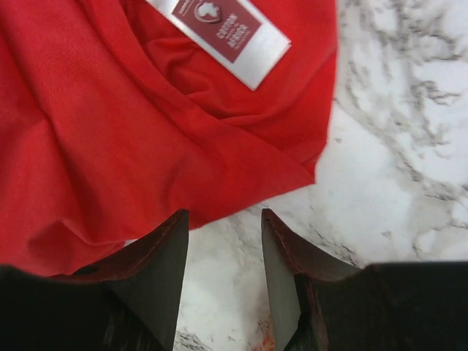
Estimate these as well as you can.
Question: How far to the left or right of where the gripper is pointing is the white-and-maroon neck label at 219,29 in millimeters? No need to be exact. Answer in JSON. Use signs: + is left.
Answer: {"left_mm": 2}

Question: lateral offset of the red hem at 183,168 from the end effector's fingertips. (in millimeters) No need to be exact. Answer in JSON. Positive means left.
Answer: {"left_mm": 26}

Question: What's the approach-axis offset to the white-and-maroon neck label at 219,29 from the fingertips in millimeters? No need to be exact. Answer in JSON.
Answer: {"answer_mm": 81}

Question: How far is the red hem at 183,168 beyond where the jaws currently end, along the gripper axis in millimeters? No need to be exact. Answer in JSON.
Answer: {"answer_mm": 37}

